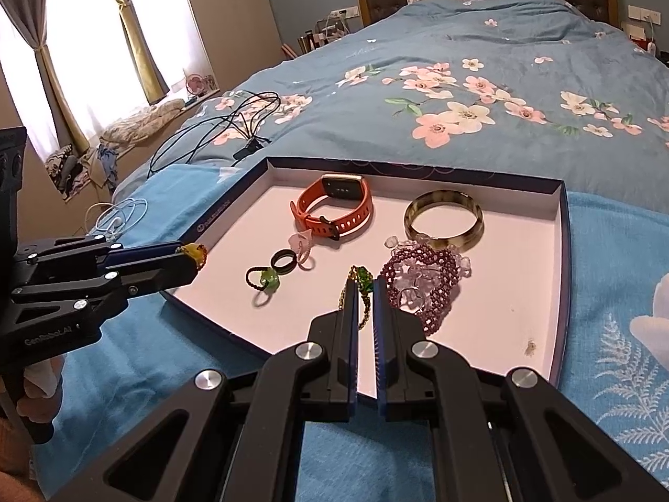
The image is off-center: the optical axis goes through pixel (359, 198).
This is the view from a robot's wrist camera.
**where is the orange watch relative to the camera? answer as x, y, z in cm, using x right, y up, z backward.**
-2.1, 2.2, -29.2

